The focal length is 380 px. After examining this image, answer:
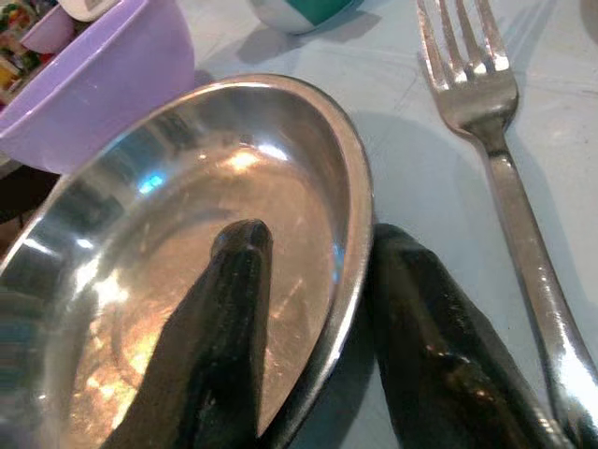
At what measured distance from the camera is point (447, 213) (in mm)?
108

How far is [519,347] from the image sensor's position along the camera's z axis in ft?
0.264

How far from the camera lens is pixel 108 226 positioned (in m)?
0.195

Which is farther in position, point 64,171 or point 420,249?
point 64,171

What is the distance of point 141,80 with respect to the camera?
191 mm

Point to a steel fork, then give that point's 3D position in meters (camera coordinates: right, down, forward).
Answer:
[486,122], at (0.057, -0.030, 0.116)

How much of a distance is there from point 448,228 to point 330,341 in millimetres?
52

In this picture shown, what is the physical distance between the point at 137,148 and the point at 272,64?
0.091 metres

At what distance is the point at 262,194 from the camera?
0.524 ft

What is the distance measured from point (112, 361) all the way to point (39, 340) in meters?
0.041

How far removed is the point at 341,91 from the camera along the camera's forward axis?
168 mm

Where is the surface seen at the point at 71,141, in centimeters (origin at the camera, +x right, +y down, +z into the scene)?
(-11.3, -3.8, 18.8)

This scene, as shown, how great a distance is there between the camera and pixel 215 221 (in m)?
0.168

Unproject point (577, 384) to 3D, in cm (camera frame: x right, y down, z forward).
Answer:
(5.3, 3.1, 7.2)

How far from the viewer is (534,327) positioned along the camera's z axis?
8.1 cm

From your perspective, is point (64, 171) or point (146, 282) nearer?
point (146, 282)

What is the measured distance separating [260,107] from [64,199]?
0.367ft

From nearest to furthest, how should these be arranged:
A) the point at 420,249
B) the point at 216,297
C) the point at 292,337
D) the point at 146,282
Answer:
the point at 216,297 → the point at 420,249 → the point at 292,337 → the point at 146,282
